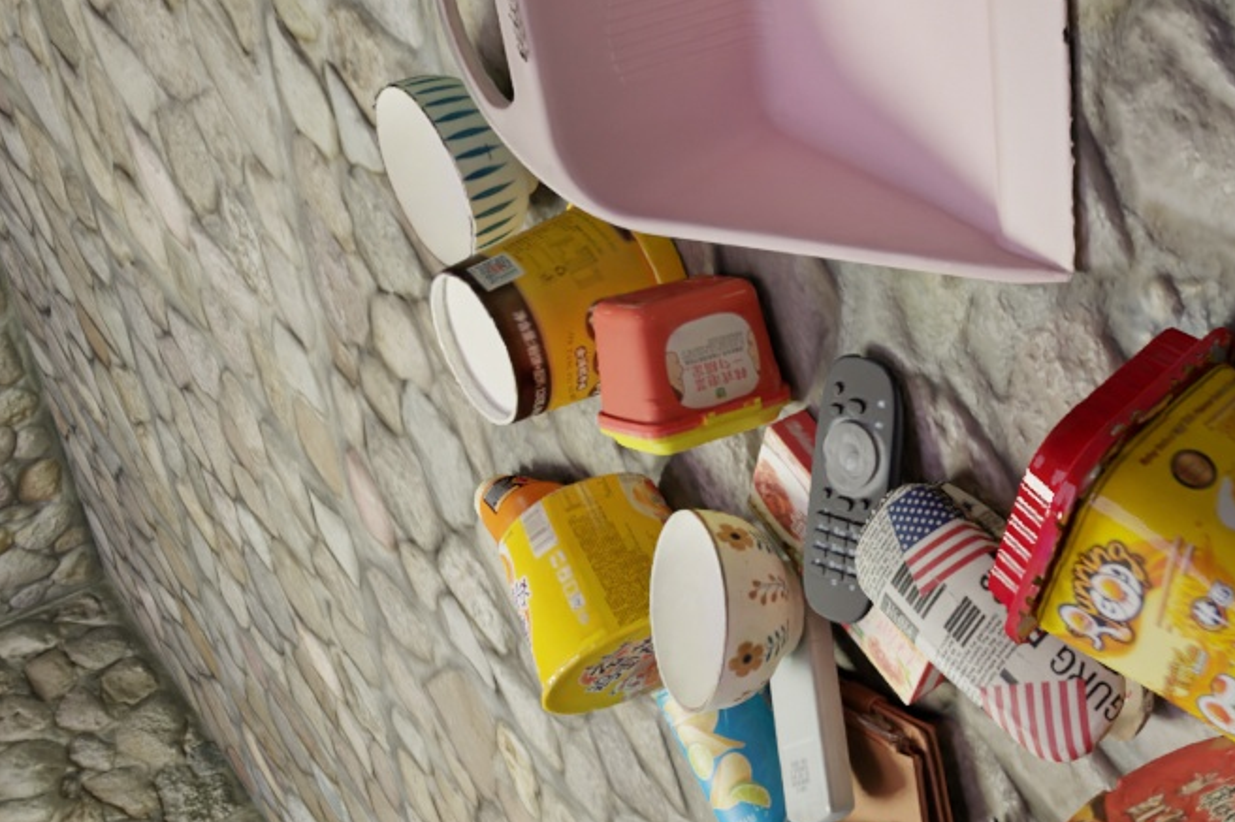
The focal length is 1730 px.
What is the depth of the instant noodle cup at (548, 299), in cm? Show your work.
Edges: (448, 365), (678, 250)
True size across the line of sight ≈ 14.7 cm
Size in the image = √((678 - 448)² + (365 - 250)²) = 257 px
Distance = focal length · true size / size in the image = 1730 · 14.7 / 257 = 99.0 cm
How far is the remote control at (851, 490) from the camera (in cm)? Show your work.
Edges: (866, 356), (837, 623)
True size across the line of sight ≈ 13.5 cm
Size in the image = √((866 - 837)² + (623 - 356)²) = 269 px
Distance = focal length · true size / size in the image = 1730 · 13.5 / 269 = 86.8 cm
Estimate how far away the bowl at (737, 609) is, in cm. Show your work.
Edges: (711, 510), (711, 711)
True size across the line of sight ≈ 11.3 cm
Size in the image = 711 - 510 = 201 px
Distance = focal length · true size / size in the image = 1730 · 11.3 / 201 = 97.3 cm
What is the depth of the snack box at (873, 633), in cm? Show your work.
Edges: (769, 424), (909, 704)
True size across the line of sight ≈ 16.7 cm
Size in the image = √((909 - 769)² + (704 - 424)²) = 313 px
Distance = focal length · true size / size in the image = 1730 · 16.7 / 313 = 92.3 cm
